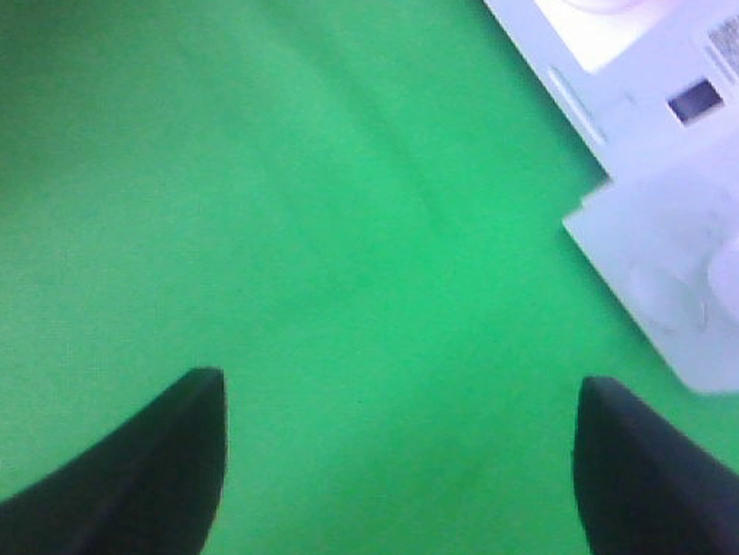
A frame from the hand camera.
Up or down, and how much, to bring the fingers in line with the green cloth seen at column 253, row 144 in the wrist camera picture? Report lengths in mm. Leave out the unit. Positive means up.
4
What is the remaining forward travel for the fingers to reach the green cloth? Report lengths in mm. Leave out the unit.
178
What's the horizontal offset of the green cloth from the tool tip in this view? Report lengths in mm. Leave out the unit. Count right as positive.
-58
